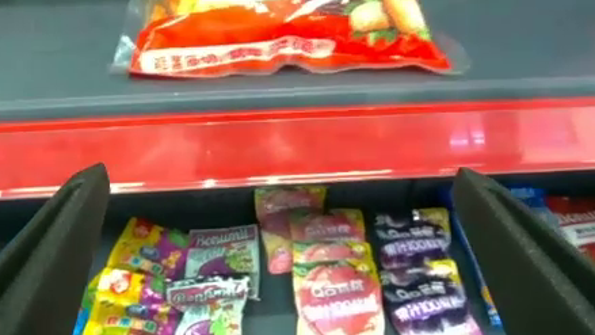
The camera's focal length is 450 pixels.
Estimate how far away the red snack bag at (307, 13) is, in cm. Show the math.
True span ≈ 15.3 cm
Opposite edges: (144, 13), (422, 13)
Span in pixels = 422 - 144 = 278 px
Distance from the camera = focal length × true span / span in pixels = 450 × 15.3 / 278 = 24.8 cm
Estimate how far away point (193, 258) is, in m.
0.649
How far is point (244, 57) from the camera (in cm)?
24.2
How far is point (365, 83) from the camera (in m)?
0.237
